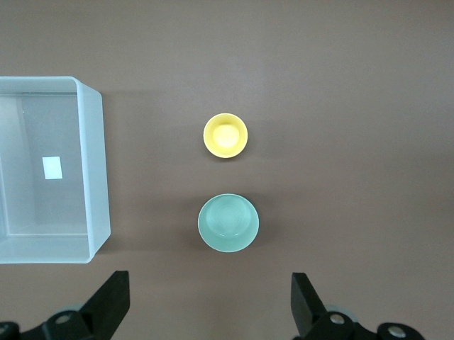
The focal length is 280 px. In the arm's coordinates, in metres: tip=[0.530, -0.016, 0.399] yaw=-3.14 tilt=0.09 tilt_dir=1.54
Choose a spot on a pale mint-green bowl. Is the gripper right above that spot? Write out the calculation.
Pale mint-green bowl: pixel (228, 217)
Where the gripper would land: (224, 169)
Offset right in the picture ~ 0.005 m
Offset up in the picture ~ -0.104 m
Picture right, in the arm's axes = (cos(yaw), sin(yaw)) = (cos(-3.14), sin(-3.14)) = (-1.000, -0.002)
Picture up, in the arm's axes = (-sin(yaw), cos(yaw)) = (0.002, -1.000)
Move = offset right * picture right + offset up * picture up = 0.005 * (-1.000, -0.002) + (-0.104) * (0.002, -1.000) = (-0.005, 0.104) m
Goal = tip + move = (0.530, -0.016) + (-0.005, 0.104) = (0.525, 0.088) m
Distance to move = sqrt((-0.005)**2 + 0.104**2) = 0.104 m
Lined up (within 0.02 m)? 0.104 >= 0.02, so no
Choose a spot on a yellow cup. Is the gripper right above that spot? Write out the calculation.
Yellow cup: pixel (224, 131)
Where the gripper would land: (224, 169)
Offset right in the picture ~ 0.001 m
Offset up in the picture ~ 0.077 m
Picture right, in the arm's axes = (cos(yaw), sin(yaw)) = (cos(-3.14), sin(-3.14)) = (-1.000, -0.002)
Picture up, in the arm's axes = (-sin(yaw), cos(yaw)) = (0.002, -1.000)
Move = offset right * picture right + offset up * picture up = 0.001 * (-1.000, -0.002) + 0.077 * (0.002, -1.000) = (-0.001, -0.077) m
Goal = tip + move = (0.530, -0.016) + (-0.001, -0.077) = (0.529, -0.093) m
Distance to move = sqrt((-0.001)**2 + (-0.077)**2) = 0.077 m
Lined up (within 0.02 m)? 0.077 >= 0.02, so no
